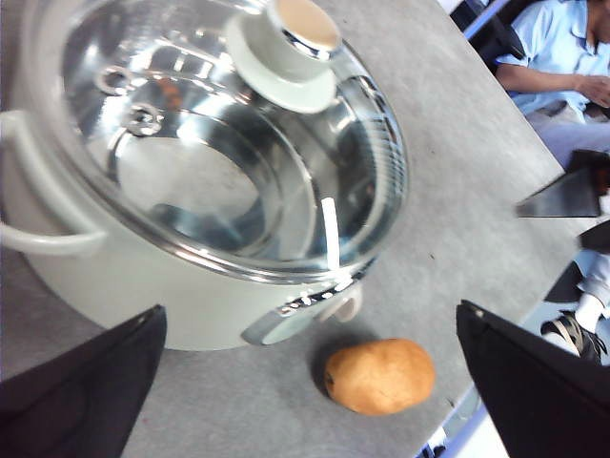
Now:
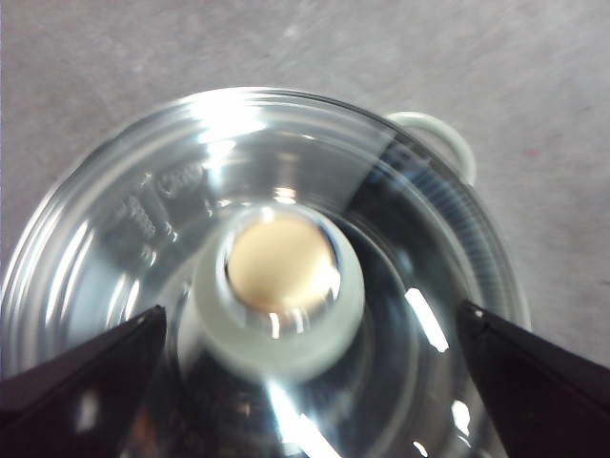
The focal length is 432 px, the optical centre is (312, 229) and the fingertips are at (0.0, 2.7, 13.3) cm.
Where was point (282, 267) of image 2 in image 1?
[309, 24]
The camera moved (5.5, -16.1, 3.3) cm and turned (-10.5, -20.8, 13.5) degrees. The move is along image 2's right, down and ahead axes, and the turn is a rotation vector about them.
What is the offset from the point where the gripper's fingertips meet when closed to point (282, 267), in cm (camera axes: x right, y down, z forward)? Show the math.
In image 1: (309, 24)
Lens distortion: small
Corrected for the turn = (309, 24) rotated by (10.5, 20.8, -13.5) degrees = (412, -109)
Shift in y = -109 - 267 = -376 px
Pixels from centre = -109 - 229 = -338 px
Depth = (focal length × move down - pixels from centre × move ahead) / shift = (432 × (-16.1) - (-338) × 3.3) / (-376) = (-6955.2 - (-1115.4)) / (-376) = -5839.8 / (-376) = 15.5 cm
Right of the camera = (x - centre x) × depth / focal length = (282 - 312) × 15.5 / 432 = -1.1 cm
Down from the camera = (y - centre y) × depth / focal length = (267 - 229) × 15.5 / 432 = 1.4 cm
From the fingertips = (right, down, depth) - fingertips = (-1.1, 1.4, 15.5) - (0.0, 2.7, 13.3) = (-1.1, -1.3, 2.2) cm
Between the fingers? no
